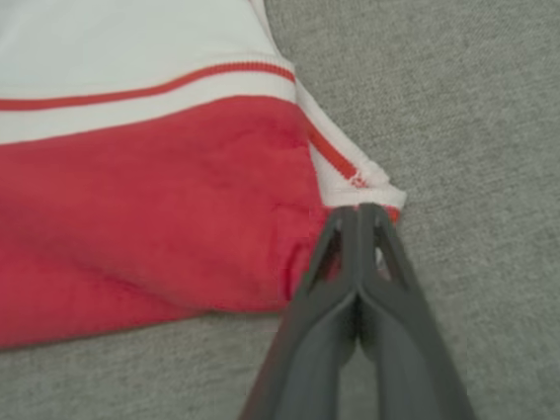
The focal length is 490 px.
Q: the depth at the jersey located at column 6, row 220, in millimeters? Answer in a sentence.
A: The image puts the jersey located at column 6, row 220 at a depth of 130 mm.
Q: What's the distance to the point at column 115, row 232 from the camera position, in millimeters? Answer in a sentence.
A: From the viewpoint of this photo, the point at column 115, row 232 is 120 mm away.
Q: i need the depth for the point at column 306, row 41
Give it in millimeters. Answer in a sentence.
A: The distance from the camera to the point at column 306, row 41 is 144 mm.
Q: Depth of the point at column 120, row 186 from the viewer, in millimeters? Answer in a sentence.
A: From the lens, the point at column 120, row 186 is about 126 mm away.
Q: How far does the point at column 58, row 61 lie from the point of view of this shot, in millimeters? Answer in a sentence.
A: The camera depth at the point at column 58, row 61 is 153 mm.
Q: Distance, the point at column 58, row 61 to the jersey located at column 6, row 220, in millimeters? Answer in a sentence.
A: The point at column 58, row 61 and the jersey located at column 6, row 220 are 53 mm apart.
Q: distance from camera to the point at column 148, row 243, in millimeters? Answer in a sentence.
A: The camera sees the point at column 148, row 243 at a depth of 117 mm.
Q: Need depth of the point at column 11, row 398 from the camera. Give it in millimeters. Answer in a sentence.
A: Judging by eye, the point at column 11, row 398 is 117 mm from the camera.
